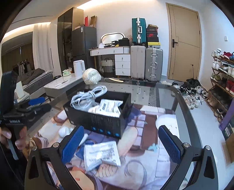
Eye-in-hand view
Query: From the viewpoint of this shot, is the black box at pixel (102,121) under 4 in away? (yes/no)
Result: No
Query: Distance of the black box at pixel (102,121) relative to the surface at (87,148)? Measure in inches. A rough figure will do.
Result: 3 in
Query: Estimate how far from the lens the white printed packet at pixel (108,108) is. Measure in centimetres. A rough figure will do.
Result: 26 cm
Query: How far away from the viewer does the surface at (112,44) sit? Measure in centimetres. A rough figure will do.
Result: 175 cm
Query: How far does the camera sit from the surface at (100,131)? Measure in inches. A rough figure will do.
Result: 9 in
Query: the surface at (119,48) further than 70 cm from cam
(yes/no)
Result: Yes
